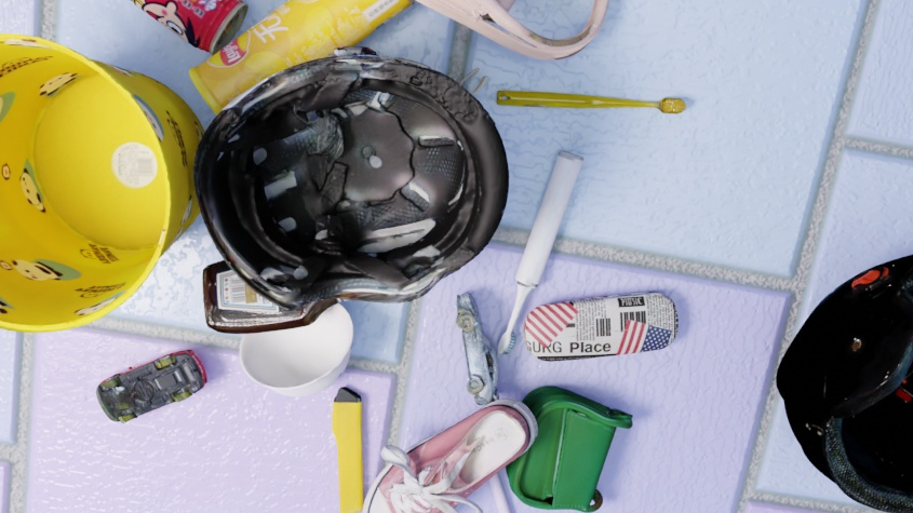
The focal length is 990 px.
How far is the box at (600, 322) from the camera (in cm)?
104.4
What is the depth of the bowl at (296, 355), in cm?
102.2
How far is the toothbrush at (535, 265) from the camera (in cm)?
102.6
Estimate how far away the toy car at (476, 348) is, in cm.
103.7
